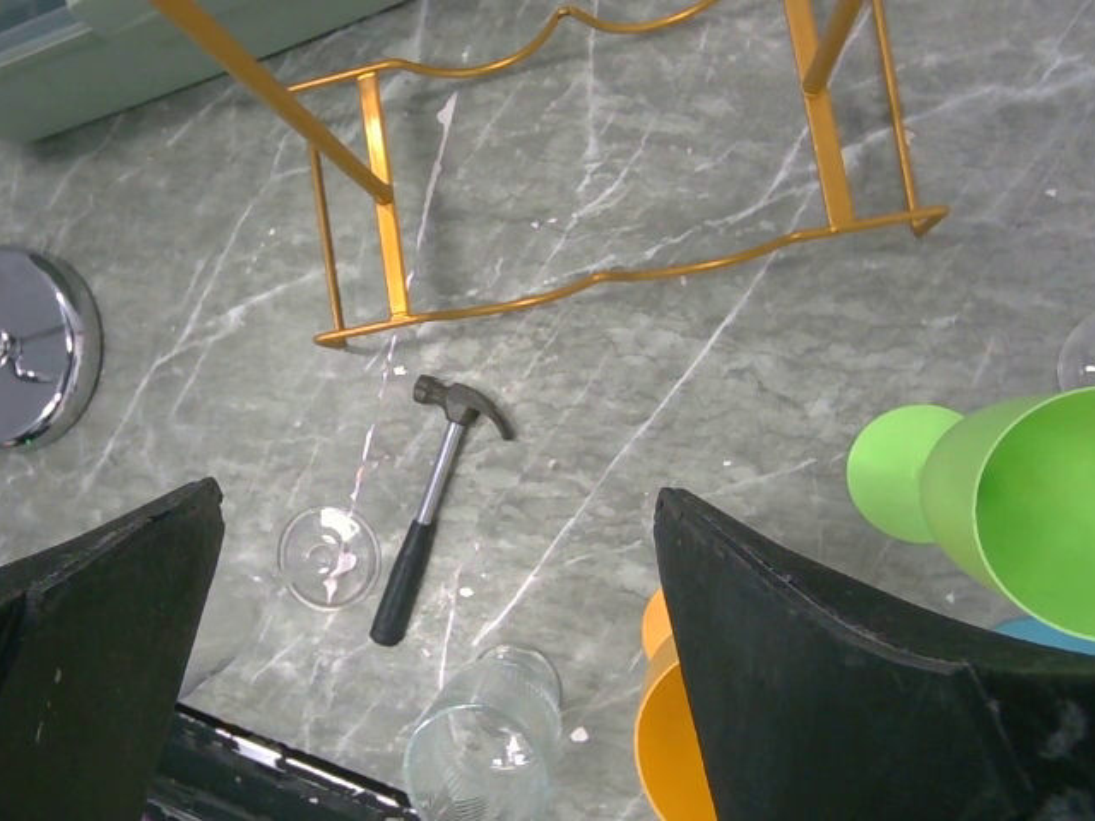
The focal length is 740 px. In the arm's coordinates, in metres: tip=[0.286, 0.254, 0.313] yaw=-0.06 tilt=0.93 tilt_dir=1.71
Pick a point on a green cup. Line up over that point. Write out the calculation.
Green cup: pixel (1030, 483)
Going straight down, the gripper lands at: (588, 456)
Offset right in the picture ≈ 0.198 m
Offset up in the picture ≈ -0.008 m
Picture right, in the arm's axes = (cos(yaw), sin(yaw)) = (cos(-0.06), sin(-0.06)) = (0.998, -0.060)
Picture up, in the arm's axes = (-sin(yaw), cos(yaw)) = (0.060, 0.998)
Move = offset right × picture right + offset up × picture up = 0.198 × (0.998, -0.060) + (-0.008) × (0.060, 0.998) = (0.197, -0.020) m
Goal = tip + move = (0.286, 0.254) + (0.197, -0.020) = (0.483, 0.234) m
Distance to move = √(0.197² + (-0.020)²) = 0.198 m
Already lined up (within 0.02 m)? 0.198 ≥ 0.02, so no
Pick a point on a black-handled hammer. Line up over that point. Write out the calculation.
Black-handled hammer: pixel (461, 401)
Going straight down, the gripper lands at: (588, 456)
Offset right in the picture ≈ -0.073 m
Offset up in the picture ≈ 0.033 m
Picture right, in the arm's axes = (cos(yaw), sin(yaw)) = (cos(-0.06), sin(-0.06)) = (0.998, -0.060)
Picture up, in the arm's axes = (-sin(yaw), cos(yaw)) = (0.060, 0.998)
Move = offset right × picture right + offset up × picture up = -0.073 × (0.998, -0.060) + 0.033 × (0.060, 0.998) = (-0.071, 0.037) m
Goal = tip + move = (0.286, 0.254) + (-0.071, 0.037) = (0.215, 0.291) m
Distance to move = √((-0.071)² + 0.037²) = 0.080 m
Already lined up (within 0.02 m)? 0.080 ≥ 0.02, so no
